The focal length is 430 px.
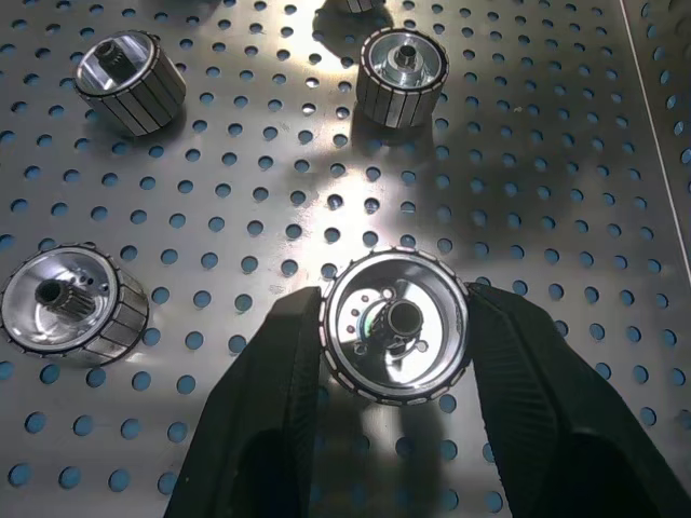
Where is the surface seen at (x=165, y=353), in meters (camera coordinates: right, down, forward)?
(-0.062, 0.031, 0.144)

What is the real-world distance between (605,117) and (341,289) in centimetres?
17.1

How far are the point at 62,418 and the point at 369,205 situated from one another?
130 mm

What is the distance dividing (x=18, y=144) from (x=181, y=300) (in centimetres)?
9.7

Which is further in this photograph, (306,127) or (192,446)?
(306,127)

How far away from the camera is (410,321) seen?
0.10 m

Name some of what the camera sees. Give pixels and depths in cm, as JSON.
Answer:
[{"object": "roller", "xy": [396, 326], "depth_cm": 9.6}]

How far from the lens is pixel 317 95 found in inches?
7.37

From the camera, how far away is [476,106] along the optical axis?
0.637 ft

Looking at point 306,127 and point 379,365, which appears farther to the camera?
point 306,127

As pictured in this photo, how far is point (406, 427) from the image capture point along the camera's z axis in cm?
14.0

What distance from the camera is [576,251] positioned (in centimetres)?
16.8

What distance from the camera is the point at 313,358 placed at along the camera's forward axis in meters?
0.10

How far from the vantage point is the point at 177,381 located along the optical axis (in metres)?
0.14

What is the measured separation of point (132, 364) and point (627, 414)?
14.0 cm

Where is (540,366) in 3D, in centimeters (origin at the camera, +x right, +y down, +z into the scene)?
(3.2, 1.7, 6.9)

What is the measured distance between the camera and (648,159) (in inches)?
7.45

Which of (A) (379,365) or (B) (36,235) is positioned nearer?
(A) (379,365)
